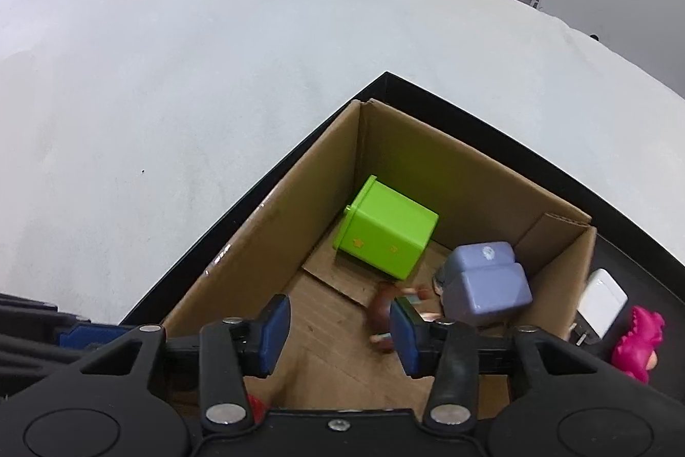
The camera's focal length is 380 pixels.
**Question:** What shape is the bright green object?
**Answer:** It is roughly cube-shaped, like a small box.

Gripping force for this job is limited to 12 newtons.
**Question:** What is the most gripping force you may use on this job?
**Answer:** 12 newtons

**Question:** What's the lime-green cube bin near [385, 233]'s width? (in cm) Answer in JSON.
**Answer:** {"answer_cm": 5.3}

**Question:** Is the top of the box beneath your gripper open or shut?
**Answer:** The top of the box is open.

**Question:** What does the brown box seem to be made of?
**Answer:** Cardboard

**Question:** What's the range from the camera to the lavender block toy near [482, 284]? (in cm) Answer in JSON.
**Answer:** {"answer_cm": 20.9}

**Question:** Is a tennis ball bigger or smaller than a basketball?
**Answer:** A tennis ball is smaller than a basketball.

